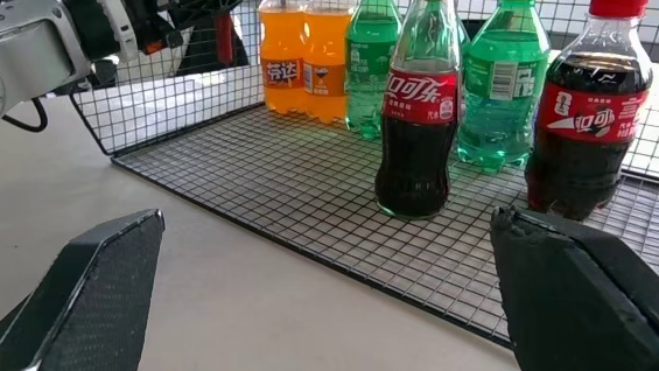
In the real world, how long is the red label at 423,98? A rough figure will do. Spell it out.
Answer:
five centimetres
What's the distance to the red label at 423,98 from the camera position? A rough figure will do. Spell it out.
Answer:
thirty-one centimetres
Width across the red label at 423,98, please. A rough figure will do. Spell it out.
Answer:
three centimetres
